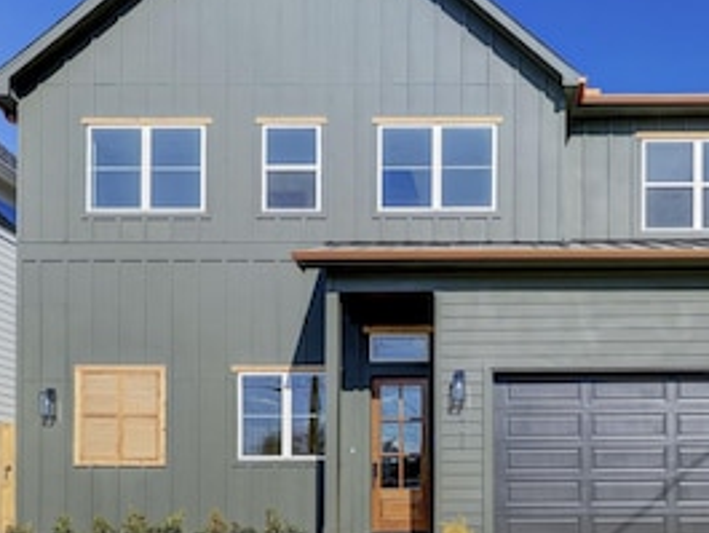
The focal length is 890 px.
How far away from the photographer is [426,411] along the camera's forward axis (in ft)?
39.6

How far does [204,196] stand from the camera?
12889 mm

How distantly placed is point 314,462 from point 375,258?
306 centimetres

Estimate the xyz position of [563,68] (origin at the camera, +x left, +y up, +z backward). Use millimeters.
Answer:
(-2867, 2658, -12324)

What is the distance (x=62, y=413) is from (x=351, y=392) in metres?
3.97

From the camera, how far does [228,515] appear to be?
39.1 feet

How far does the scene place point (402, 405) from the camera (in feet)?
39.8

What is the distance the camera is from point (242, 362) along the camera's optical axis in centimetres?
1233

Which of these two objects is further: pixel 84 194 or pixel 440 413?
pixel 84 194

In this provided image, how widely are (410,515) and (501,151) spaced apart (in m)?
5.23

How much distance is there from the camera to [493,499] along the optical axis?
1054cm

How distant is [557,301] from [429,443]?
107 inches

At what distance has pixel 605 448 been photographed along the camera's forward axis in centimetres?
1051

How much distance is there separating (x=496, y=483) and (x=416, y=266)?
2.85 meters

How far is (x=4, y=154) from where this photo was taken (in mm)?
17664

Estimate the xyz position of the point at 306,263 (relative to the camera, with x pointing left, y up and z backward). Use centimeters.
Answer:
(56, 0, -1097)

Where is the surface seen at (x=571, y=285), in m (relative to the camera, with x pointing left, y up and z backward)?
(-2.70, -0.24, -10.87)

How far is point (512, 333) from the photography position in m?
10.9

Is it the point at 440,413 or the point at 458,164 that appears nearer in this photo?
the point at 440,413

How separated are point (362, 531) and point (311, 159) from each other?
5.23 meters
